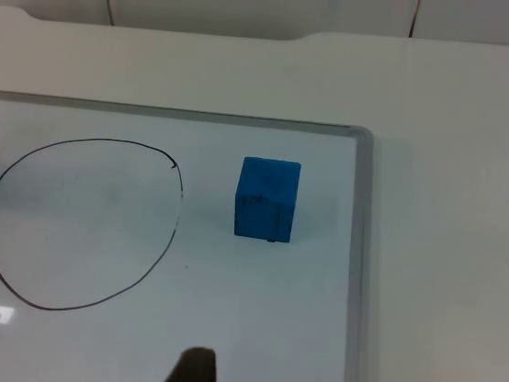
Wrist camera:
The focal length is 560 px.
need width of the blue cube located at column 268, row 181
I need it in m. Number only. 0.049
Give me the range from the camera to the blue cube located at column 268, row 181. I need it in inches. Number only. 18.4
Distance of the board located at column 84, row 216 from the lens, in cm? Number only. 51.3
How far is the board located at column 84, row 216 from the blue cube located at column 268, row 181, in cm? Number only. 17.4
